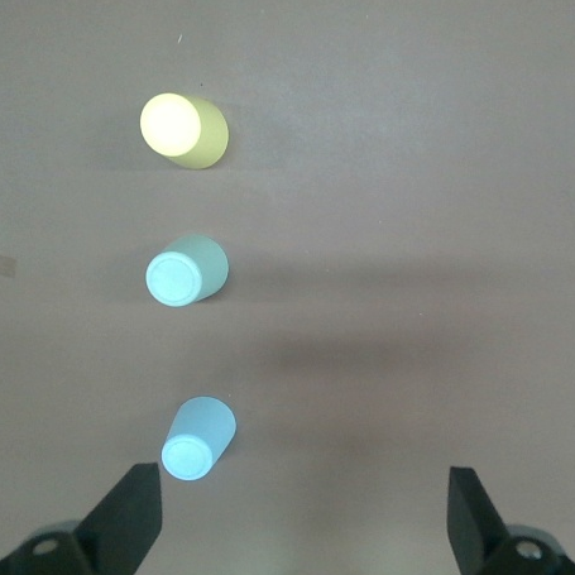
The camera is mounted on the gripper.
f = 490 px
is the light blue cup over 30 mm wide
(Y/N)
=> Y
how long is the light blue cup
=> 103 mm
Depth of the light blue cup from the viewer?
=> 535 mm
